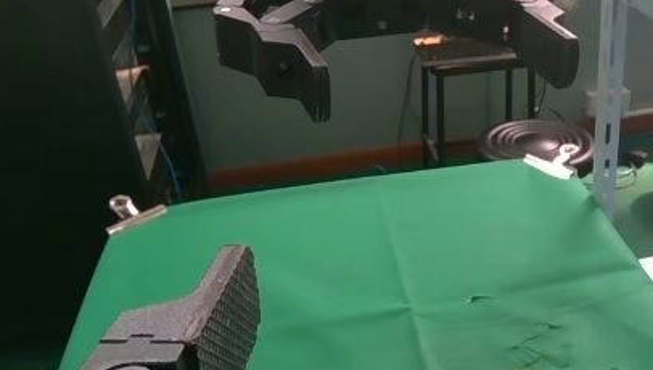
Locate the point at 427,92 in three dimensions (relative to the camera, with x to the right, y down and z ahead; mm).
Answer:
(335, -303, 2305)

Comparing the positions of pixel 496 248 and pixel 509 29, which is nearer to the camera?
pixel 509 29

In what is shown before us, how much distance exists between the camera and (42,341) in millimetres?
1917

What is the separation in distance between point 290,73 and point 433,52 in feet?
6.301

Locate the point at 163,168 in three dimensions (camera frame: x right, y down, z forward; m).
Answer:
(-0.478, -0.047, 2.214)

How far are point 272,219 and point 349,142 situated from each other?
1.666 m

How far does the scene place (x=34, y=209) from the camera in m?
1.761

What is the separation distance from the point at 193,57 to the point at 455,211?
1.676 meters

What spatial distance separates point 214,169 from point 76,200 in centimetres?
77.9

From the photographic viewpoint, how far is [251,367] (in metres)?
0.630

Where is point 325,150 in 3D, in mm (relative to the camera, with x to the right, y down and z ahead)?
(6, -119, 2507)

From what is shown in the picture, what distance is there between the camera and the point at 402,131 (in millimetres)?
2485

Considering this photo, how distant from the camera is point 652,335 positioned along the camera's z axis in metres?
0.582

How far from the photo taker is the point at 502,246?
0.730m

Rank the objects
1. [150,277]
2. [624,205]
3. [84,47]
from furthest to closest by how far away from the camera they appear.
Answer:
[624,205]
[84,47]
[150,277]

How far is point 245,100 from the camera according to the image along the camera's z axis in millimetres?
2397

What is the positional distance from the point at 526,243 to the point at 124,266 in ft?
1.433

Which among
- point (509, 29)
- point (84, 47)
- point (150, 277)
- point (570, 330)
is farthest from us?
point (84, 47)

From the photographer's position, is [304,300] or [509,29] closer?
[509,29]

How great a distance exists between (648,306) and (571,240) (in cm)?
12.7

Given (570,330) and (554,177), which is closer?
(570,330)

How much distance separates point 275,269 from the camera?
75.5 cm

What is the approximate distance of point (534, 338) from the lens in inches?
23.76
